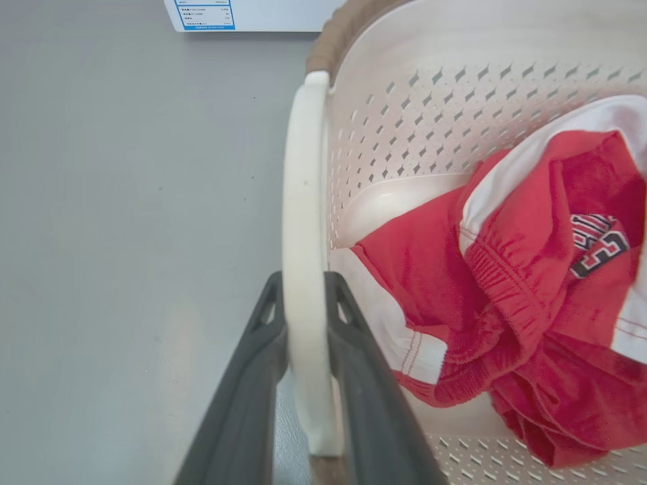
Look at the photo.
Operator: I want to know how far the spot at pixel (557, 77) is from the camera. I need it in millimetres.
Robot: ~200 mm
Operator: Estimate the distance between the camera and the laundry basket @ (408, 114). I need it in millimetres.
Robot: ~214 mm
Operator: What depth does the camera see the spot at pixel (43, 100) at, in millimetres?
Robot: ~421 mm
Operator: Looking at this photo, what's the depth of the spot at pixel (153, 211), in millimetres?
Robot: ~398 mm
